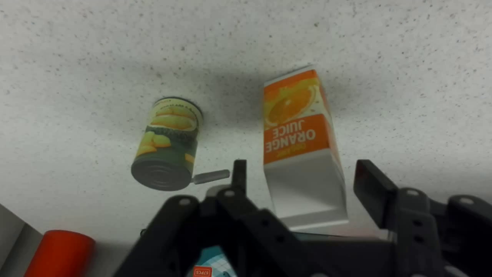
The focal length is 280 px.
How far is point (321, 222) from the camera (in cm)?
16.2
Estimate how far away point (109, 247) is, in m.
0.543
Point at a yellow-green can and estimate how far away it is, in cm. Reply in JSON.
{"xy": [169, 142], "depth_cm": 19.7}
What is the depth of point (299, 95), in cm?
17.8
